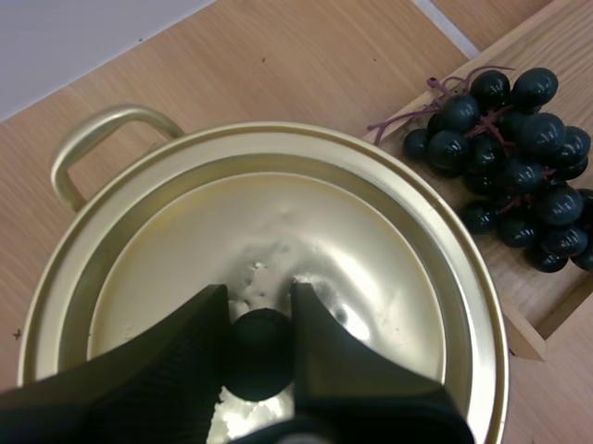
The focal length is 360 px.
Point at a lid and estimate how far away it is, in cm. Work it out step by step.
Location: (250, 207)
Edge pixels: (62, 240), (495, 297)
Apparent span = sqrt((495 - 62)**2 + (297 - 240)**2) = 437 px
Physical span ~ 16.0 cm
Distance from the camera = focal length * physical span / apparent span = 360 * 16.0 / 437 = 13.2 cm
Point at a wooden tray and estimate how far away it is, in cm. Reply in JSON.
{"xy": [544, 305], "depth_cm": 21.5}
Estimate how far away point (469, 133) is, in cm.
19.9
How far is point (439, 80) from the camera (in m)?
0.255
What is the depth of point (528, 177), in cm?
18.0
